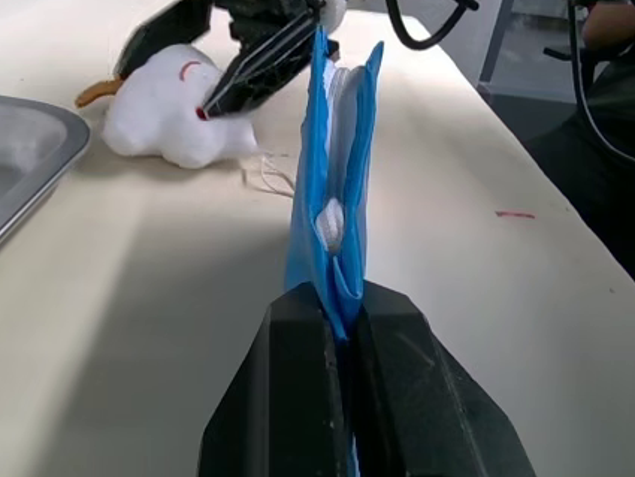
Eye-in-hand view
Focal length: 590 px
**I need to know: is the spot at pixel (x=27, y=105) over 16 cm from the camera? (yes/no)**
Yes.

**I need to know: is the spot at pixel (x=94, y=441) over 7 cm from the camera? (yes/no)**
Yes.

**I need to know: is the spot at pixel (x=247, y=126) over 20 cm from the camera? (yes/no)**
Yes.

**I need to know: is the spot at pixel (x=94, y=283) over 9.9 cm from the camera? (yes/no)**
Yes.

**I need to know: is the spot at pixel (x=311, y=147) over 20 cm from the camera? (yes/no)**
No.

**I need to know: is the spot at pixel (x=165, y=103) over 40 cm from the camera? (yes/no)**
No.

